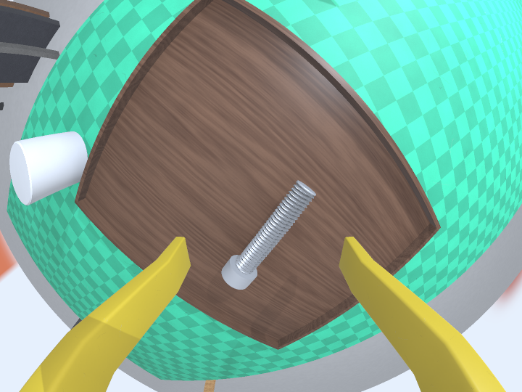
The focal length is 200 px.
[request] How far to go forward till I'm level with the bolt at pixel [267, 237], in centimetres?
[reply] That'd be 1.3 centimetres.
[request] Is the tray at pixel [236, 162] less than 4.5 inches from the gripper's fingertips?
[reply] Yep.
